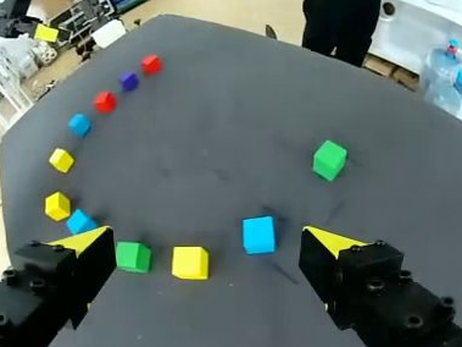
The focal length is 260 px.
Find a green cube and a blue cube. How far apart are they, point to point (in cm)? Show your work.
Green cube: at (332, 155), depth ≈ 27.3 cm
Blue cube: at (259, 229), depth ≈ 24.4 cm
Offset across the image ≈ 11.4 cm
Depth offset = 27.3 - 24.4 = 2.9 cm
Distance = √(offset across the image² + depth offset²) = √(11.4² + 2.9²) = 11.8 cm
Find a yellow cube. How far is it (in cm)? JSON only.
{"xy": [190, 259], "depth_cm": 23.9}
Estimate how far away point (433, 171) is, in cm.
24.5
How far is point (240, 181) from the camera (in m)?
0.32
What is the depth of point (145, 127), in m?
0.43
